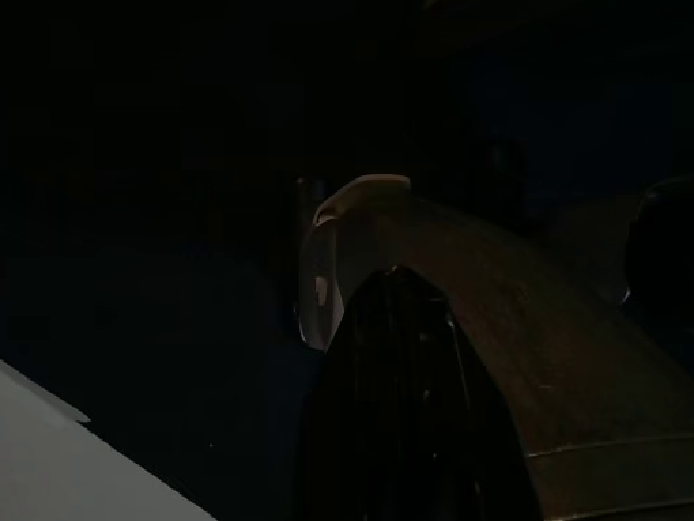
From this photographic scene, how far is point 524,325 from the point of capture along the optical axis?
127mm

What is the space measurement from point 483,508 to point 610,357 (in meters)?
0.070

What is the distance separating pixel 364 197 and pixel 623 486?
0.217m

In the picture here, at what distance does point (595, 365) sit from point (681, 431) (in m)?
0.020

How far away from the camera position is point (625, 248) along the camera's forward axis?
1.221 ft

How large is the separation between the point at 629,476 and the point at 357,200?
21.8 centimetres

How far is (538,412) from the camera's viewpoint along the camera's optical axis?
0.106 meters

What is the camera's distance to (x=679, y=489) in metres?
0.098

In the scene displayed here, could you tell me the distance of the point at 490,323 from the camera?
0.423 feet

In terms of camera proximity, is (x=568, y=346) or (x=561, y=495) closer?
(x=561, y=495)

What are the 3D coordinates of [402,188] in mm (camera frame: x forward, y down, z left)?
(296, -39, -30)

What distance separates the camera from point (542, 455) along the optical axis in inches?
3.79

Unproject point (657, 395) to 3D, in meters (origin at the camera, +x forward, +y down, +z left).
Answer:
(0.114, 0.028, -0.064)

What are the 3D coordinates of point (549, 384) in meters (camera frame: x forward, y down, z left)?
(0.112, 0.025, -0.041)

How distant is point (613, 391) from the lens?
0.371 feet

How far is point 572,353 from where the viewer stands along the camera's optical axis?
4.77 inches

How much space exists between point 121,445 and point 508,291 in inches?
18.38

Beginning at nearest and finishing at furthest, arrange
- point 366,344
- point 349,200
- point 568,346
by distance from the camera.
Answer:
point 366,344 < point 568,346 < point 349,200

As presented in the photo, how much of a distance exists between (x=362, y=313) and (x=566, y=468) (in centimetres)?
4.4

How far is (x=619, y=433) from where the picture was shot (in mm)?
105

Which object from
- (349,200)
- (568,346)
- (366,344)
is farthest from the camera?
(349,200)
